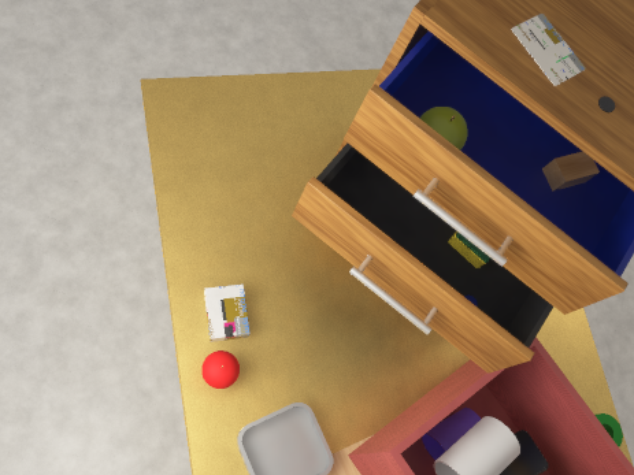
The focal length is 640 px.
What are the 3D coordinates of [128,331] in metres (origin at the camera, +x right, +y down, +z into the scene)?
(-0.586, 0.293, 1.965)

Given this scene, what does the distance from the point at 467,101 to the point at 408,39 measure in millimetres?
142

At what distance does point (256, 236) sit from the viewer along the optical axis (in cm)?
117.8

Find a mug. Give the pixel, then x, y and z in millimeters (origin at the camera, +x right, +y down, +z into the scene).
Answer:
(477,460), at (236, 330, 932)

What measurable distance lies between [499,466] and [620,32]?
0.622m

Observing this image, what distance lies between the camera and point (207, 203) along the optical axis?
1179 mm

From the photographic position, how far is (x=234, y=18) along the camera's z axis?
8.025 feet

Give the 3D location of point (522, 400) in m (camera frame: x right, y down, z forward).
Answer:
(0.354, 0.281, 1.090)

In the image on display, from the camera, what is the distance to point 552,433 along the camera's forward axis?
1063 millimetres

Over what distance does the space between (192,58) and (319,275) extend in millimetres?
1451

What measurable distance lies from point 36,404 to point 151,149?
3.443ft

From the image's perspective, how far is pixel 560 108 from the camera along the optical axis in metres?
0.729

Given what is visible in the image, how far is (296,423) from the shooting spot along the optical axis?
3.521 feet

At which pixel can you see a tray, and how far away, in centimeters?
[284,452], 105.3 centimeters

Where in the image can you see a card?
(548,49)

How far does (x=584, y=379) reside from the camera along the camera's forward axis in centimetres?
122.3

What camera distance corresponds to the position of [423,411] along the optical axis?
3.259 ft
